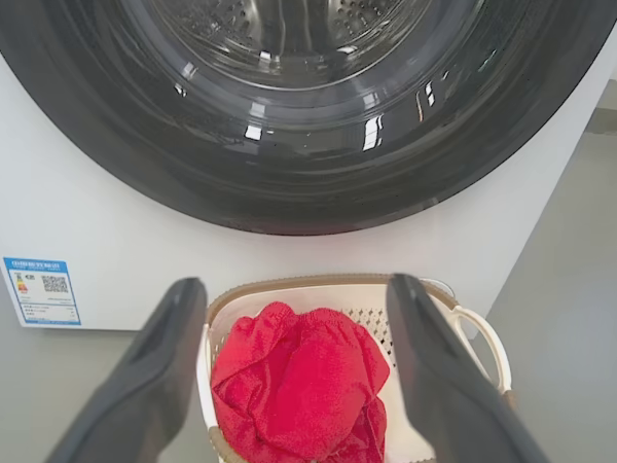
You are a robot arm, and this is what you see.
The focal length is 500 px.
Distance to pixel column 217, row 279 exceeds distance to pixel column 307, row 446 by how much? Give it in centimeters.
approximately 13.6 cm

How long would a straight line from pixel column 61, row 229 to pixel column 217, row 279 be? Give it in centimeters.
approximately 18.2 cm

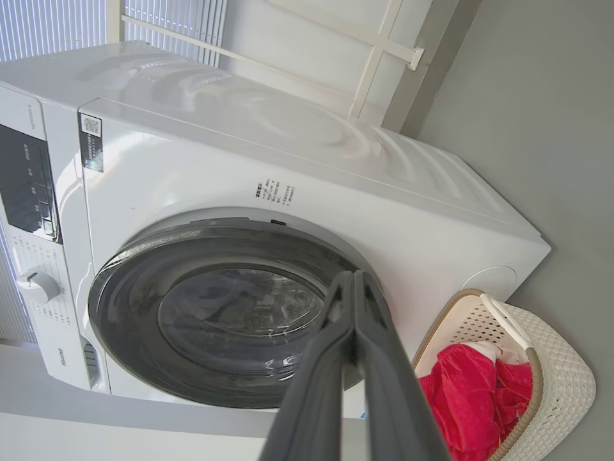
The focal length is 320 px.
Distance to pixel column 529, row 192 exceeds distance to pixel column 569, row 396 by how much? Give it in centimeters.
approximately 26.9 cm

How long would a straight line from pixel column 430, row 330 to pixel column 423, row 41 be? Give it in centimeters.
approximately 113.3 cm

